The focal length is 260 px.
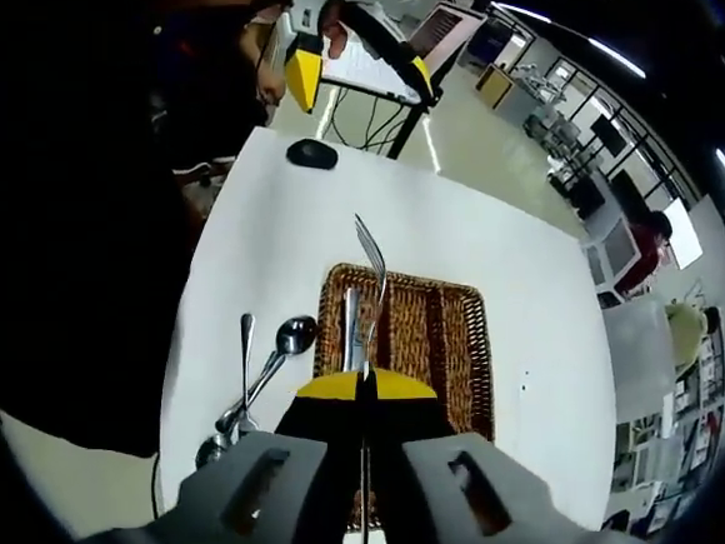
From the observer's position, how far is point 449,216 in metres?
0.547

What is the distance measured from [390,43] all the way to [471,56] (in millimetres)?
6641

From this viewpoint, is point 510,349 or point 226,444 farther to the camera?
point 510,349

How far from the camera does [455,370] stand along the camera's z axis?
0.378 metres

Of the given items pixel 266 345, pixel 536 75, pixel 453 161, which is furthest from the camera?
pixel 536 75

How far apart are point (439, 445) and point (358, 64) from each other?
66.9 cm

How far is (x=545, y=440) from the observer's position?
373 mm

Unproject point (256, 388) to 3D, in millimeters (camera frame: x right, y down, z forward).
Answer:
(-127, 143, 280)

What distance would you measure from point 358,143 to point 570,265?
1.724 meters

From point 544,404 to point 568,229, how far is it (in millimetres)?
3441

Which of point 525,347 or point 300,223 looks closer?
point 300,223

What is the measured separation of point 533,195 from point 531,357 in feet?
10.063

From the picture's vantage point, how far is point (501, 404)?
38.4 centimetres

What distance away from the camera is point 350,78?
422 millimetres

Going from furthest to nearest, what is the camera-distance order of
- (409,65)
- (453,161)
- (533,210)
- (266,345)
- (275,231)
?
(533,210)
(453,161)
(275,231)
(266,345)
(409,65)

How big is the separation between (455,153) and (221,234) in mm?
2639

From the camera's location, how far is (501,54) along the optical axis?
382.0cm

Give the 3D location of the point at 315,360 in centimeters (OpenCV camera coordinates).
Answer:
(-5.8, 11.2, 31.5)

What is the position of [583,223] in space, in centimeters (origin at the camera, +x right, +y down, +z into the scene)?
(357.4, -71.0, 310.4)

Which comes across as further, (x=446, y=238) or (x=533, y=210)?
(x=533, y=210)

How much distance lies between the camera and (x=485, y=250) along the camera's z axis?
1.779ft

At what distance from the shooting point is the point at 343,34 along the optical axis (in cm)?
19.6

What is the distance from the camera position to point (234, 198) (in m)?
0.386
